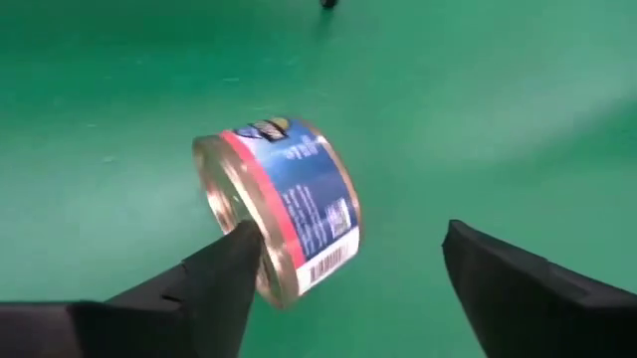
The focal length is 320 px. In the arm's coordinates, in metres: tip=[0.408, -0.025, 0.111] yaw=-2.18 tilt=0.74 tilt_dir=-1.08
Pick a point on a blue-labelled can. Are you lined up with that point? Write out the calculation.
Blue-labelled can: at (284, 203)
Where the gripper would land, going straight down: (331, 243)
Gap right in the image ~ -0.021 m
Gap up in the image ~ 0.013 m
Image right, in the arm's axes = (cos(yaw), sin(yaw)) = (cos(-2.18), sin(-2.18)) = (-0.572, -0.820)
Image up, in the arm's axes = (-sin(yaw), cos(yaw)) = (0.820, -0.572)
Move = gap right * image right + gap up * image up = -0.021 * (-0.572, -0.820) + 0.013 * (0.820, -0.572) = (0.023, 0.010) m
Target = tip + move = (0.408, -0.025) + (0.023, 0.010) = (0.431, -0.015) m
Distance to move = sqrt(0.023**2 + 0.010**2) = 0.025 m
Lined up (within 0.02 m)? 0.025 >= 0.02, so no
